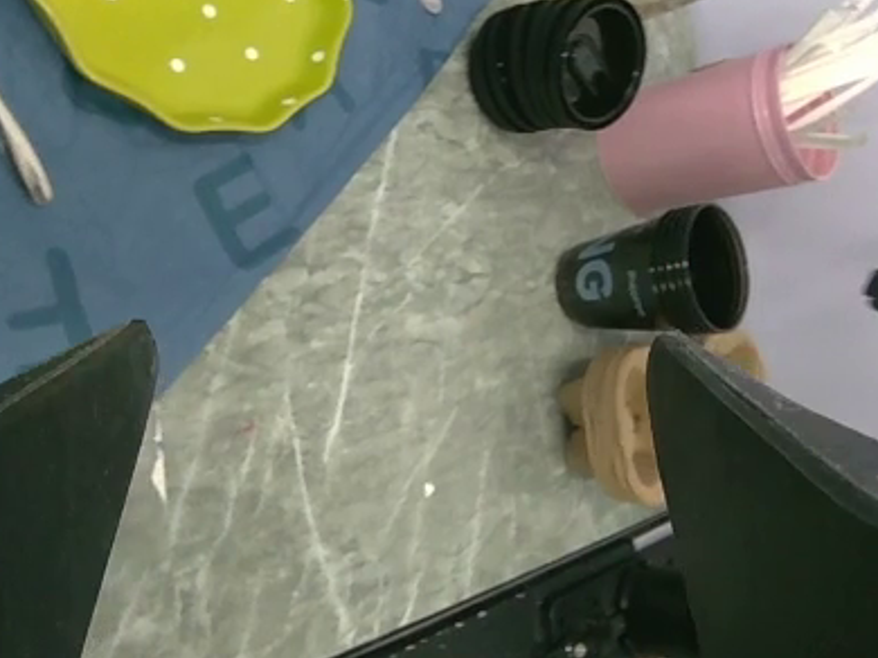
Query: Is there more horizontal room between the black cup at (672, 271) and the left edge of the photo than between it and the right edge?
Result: yes
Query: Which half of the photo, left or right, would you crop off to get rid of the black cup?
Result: right
